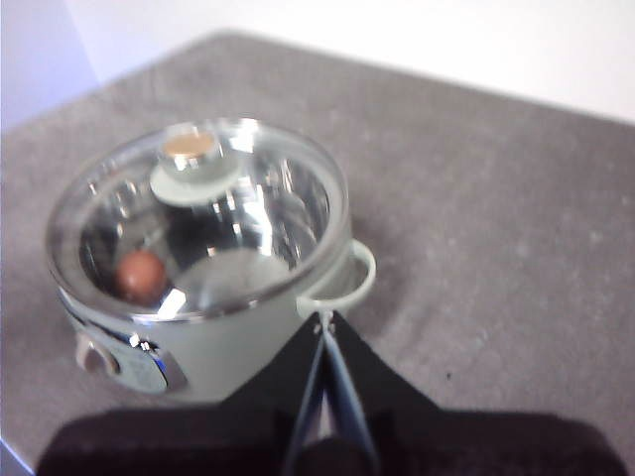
90 cm — is the egg seen at (140,274) closer than that to the camera? Yep.
Please report the distance between the lens and the surface at (173,324). (Unit: cm) 29.0 cm.
Tell me how far it is between the egg seen at (140,274) and the surface at (513,175). (Unit: cm) 46.7 cm.
Need the camera-distance difference: the surface at (406,156) minus the surface at (513,251). (Unit: cm) 13.3 cm.
Looking at this photo, is the surface at (556,260) or the surface at (513,175) farther from where the picture was taken? The surface at (513,175).
Which object has the greater depth, the surface at (349,304) or the surface at (475,129)? The surface at (475,129).
